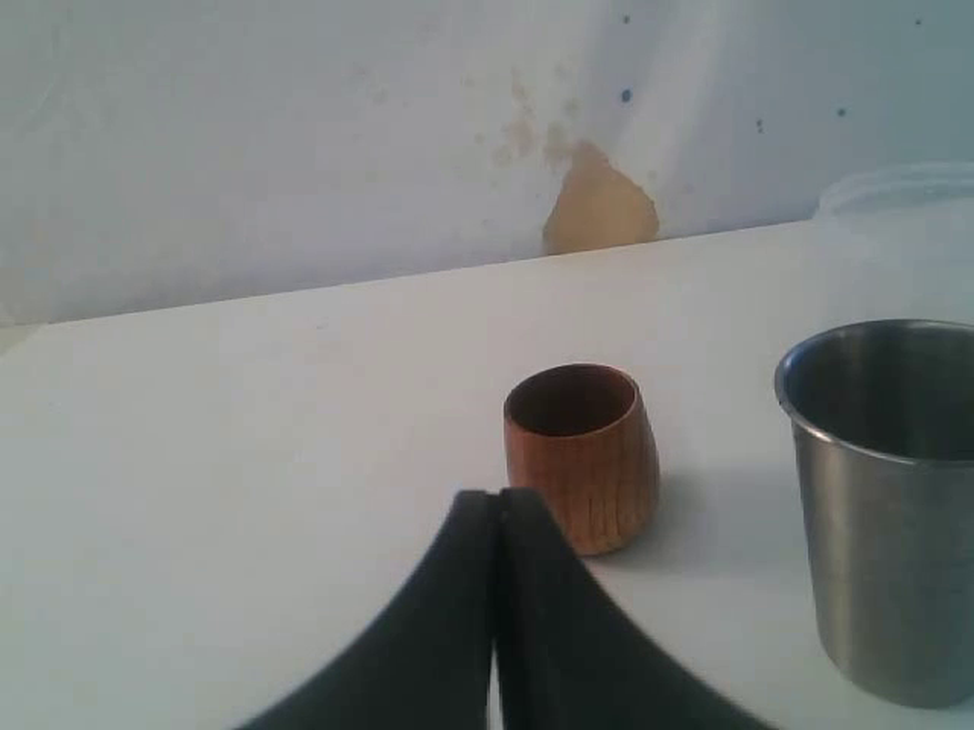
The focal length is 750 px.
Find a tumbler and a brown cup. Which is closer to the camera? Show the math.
Tumbler: pixel (892, 502), depth ≈ 22.2 cm
Brown cup: pixel (582, 457), depth ≈ 32.3 cm
Comparison: 22.2 < 32.3
Closer: tumbler
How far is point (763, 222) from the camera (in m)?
0.688
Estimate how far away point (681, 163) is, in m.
0.673
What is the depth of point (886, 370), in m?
0.280
